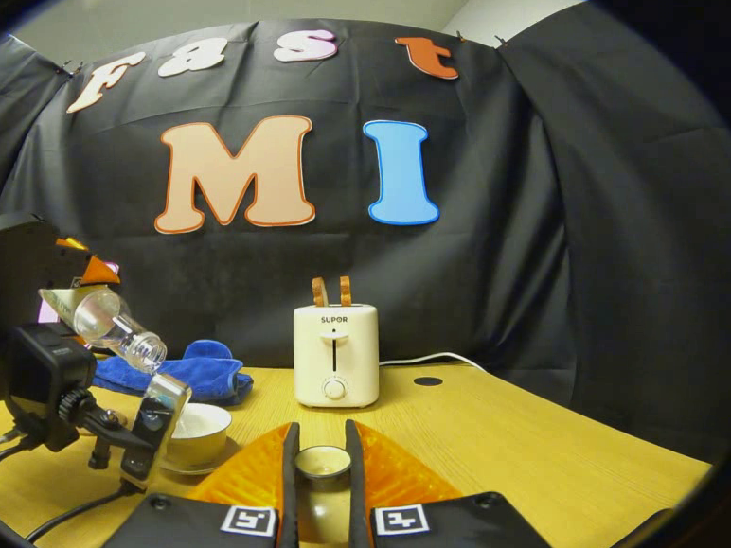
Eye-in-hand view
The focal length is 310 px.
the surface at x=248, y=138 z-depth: 0.67 meters.
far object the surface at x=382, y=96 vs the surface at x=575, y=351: The surface at x=382, y=96.
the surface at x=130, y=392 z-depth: 0.37 meters.
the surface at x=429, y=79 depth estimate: 0.76 meters.
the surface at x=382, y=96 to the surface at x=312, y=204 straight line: 0.43 meters.
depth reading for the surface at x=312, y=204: 0.68 meters.
